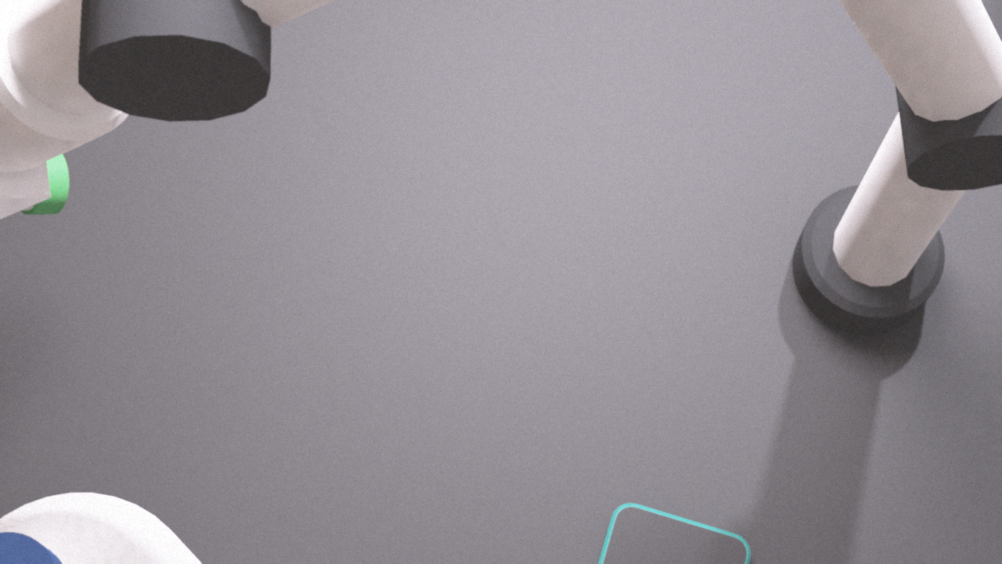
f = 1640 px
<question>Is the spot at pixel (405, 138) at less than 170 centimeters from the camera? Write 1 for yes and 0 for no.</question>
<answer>1</answer>
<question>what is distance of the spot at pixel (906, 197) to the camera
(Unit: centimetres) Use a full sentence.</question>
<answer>From where the picture was taken, the spot at pixel (906, 197) is about 69.7 centimeters away.</answer>
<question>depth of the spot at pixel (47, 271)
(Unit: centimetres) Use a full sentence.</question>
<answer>From the lens, the spot at pixel (47, 271) is about 83.0 centimeters away.</answer>
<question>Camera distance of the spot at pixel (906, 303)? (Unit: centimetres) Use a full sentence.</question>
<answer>The z-distance from the camera to the spot at pixel (906, 303) is 79.1 centimeters.</answer>
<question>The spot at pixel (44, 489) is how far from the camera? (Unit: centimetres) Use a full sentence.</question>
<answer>Looking through the camera, the spot at pixel (44, 489) is about 79.2 centimeters away.</answer>
